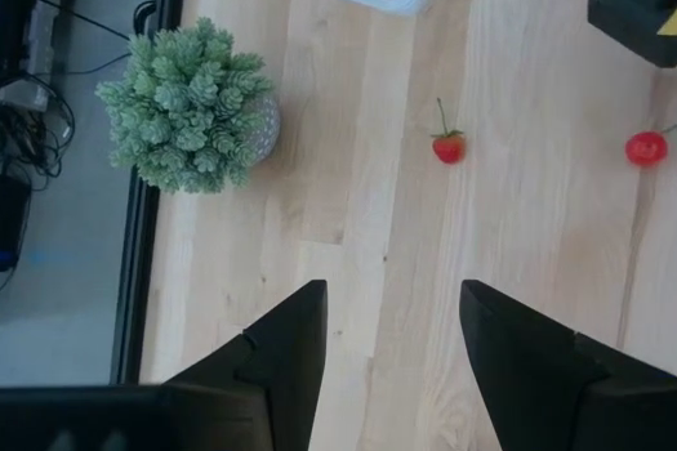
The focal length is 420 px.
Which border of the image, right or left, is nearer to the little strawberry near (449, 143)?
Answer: right
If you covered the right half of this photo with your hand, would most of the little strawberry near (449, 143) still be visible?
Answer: no
